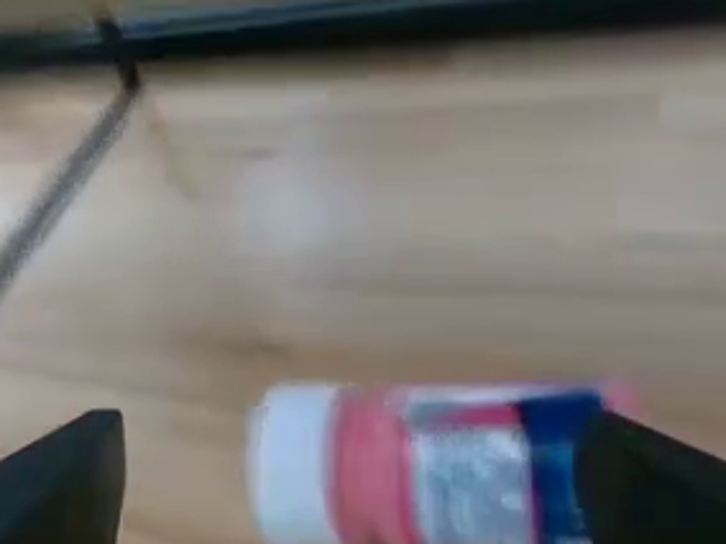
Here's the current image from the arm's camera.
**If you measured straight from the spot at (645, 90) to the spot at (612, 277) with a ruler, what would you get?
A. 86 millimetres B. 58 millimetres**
A.

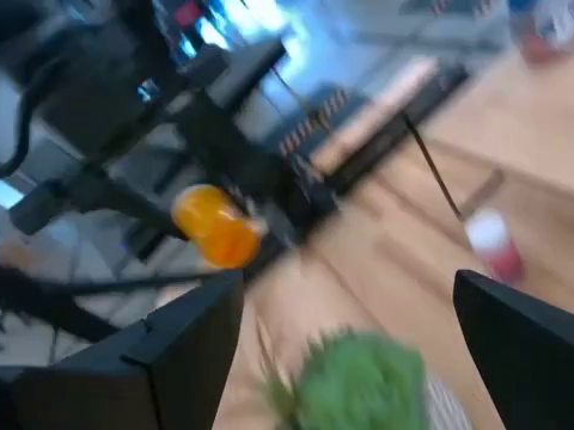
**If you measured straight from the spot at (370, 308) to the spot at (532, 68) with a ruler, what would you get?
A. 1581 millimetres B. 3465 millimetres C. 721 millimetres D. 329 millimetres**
D.

